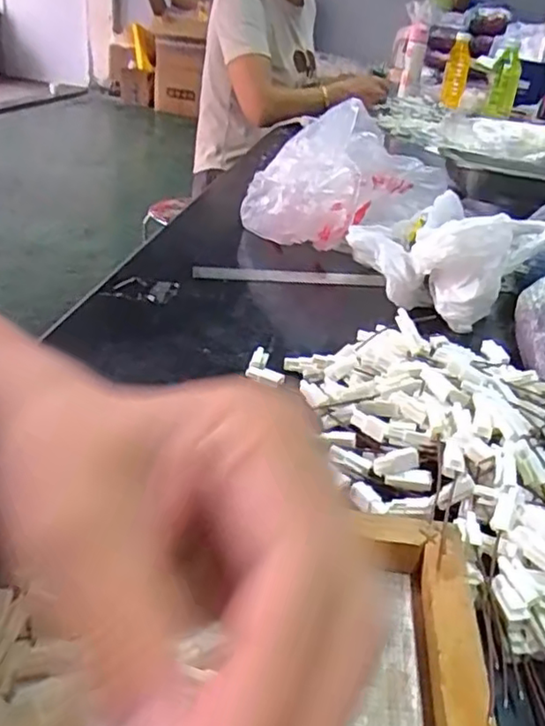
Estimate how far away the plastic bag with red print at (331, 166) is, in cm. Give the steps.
Edge pixels: (246, 230), (367, 111)
Physical span ≈ 18.2 cm
Apparent span = √((367 - 246)² + (230 - 111)²) = 170 px
Focal length ≈ 640 px
Depth = focal length × physical span / apparent span = 640 × 18.2 / 170 = 68.5 cm
